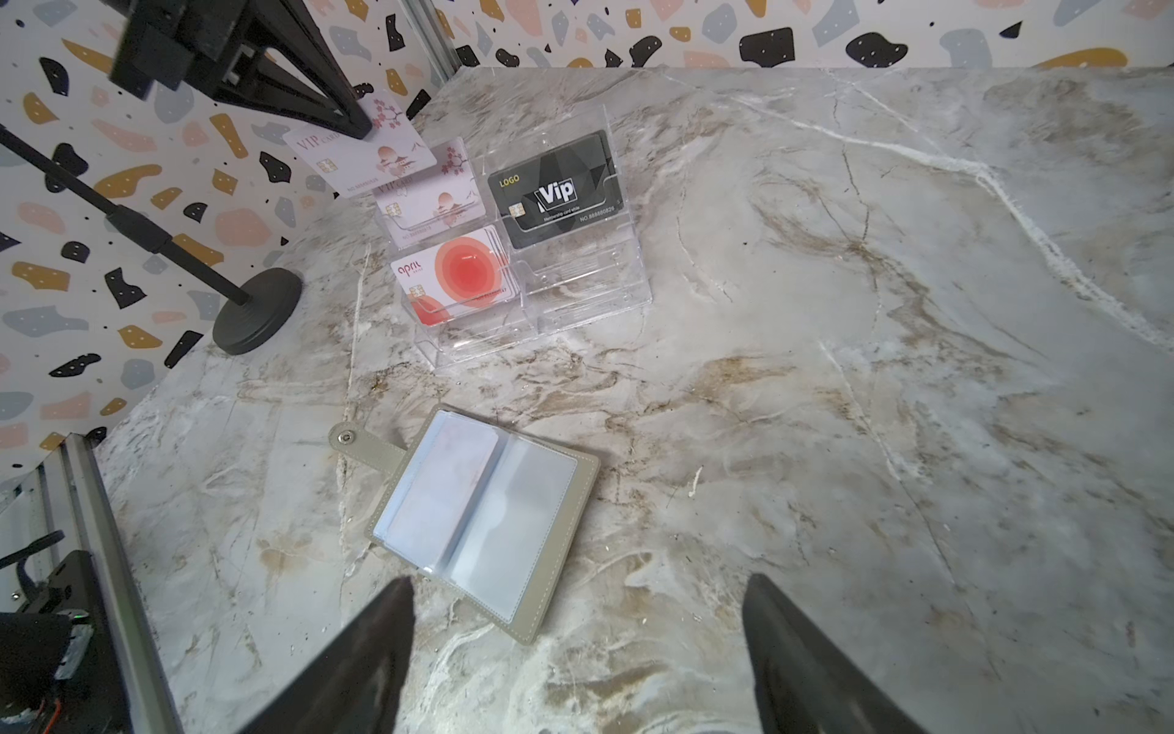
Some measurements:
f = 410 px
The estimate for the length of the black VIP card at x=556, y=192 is 9.2 centimetres.
